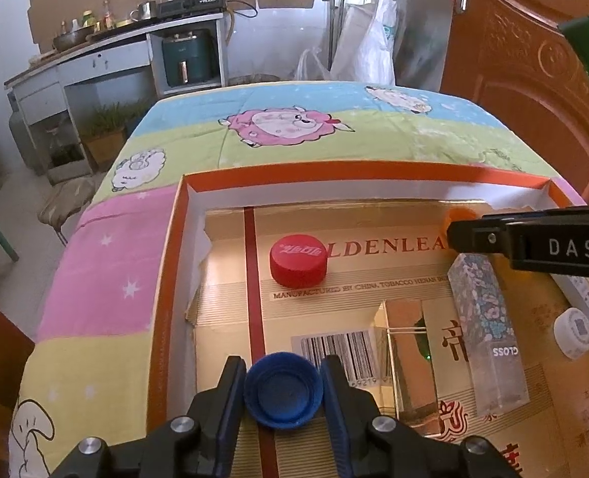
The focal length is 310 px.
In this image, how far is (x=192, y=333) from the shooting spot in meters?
0.135

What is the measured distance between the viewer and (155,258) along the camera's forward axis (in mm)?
172

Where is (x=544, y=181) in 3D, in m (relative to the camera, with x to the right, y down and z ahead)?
(0.219, -0.061, 0.207)

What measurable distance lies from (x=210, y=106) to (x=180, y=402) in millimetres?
357

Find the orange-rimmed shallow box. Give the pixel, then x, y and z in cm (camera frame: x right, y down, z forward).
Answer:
(167, 285), at (-5.5, 1.9, 12.7)

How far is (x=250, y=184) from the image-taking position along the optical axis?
0.189 meters

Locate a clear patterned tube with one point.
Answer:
(490, 336)

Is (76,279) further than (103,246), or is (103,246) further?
(103,246)

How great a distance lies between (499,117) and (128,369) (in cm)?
90.1

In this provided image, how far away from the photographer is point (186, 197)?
0.573ft

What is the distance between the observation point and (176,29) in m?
1.157

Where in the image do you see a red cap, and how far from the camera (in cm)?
(298, 260), 15.3 cm

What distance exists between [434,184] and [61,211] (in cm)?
110.6

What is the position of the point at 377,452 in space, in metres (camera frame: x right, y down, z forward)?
(0.021, 0.052, 0.062)

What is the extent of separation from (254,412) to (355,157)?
222mm

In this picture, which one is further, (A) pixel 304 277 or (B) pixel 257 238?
(B) pixel 257 238

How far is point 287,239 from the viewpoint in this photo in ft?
0.535

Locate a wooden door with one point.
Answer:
(543, 82)

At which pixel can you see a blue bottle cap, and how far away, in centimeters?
[284, 395], 10.3 centimeters

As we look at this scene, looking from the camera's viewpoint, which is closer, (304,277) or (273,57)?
(304,277)

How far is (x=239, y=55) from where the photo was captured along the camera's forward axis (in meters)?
1.594

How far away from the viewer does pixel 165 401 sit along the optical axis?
3.80 inches

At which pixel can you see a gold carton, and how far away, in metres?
[406, 356], 0.109 metres
